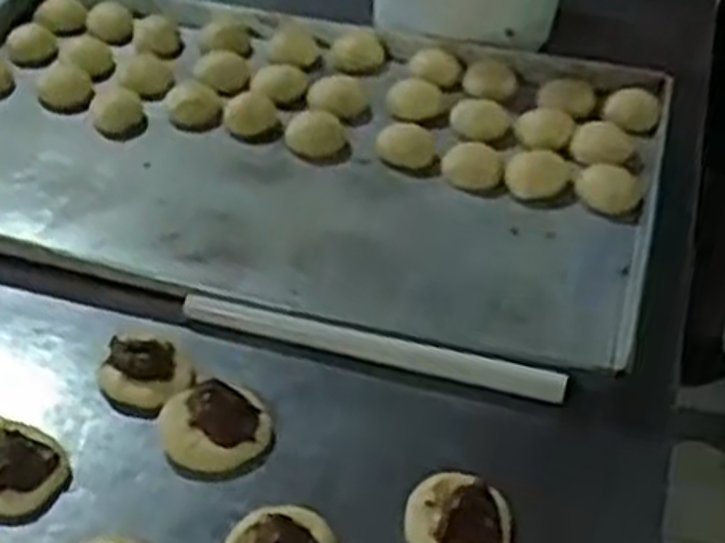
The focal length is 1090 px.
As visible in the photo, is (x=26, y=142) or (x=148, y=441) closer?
(x=148, y=441)

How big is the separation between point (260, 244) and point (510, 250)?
0.210 meters

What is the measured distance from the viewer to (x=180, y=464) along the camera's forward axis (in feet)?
2.380

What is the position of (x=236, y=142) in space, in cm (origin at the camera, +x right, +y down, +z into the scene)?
(-12.0, -12.3, 103.5)

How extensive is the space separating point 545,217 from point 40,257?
434 millimetres

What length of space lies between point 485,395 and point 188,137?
1.362 ft

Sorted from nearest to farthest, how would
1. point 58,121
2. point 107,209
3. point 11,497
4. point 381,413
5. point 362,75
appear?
point 11,497, point 381,413, point 107,209, point 58,121, point 362,75

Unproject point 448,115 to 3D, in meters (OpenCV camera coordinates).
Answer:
(0.081, -0.149, 1.070)

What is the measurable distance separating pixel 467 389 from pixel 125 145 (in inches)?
16.88

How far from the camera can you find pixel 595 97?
108.9 centimetres

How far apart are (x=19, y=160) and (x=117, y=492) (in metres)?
0.413

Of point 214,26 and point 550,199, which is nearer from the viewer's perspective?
point 550,199

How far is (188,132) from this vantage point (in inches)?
41.04

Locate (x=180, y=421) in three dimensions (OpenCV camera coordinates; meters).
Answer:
(-0.126, 0.104, 0.747)

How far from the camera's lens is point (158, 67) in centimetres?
109.0

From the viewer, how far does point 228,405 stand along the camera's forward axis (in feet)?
2.468

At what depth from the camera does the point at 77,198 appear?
0.956m

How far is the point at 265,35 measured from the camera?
47.50 inches

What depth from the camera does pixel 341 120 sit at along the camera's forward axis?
3.492ft

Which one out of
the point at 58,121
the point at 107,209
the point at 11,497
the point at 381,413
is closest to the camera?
the point at 11,497

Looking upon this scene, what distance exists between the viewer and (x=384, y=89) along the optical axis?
1.088 m

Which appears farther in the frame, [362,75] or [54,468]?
[362,75]

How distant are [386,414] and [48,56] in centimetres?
61.5
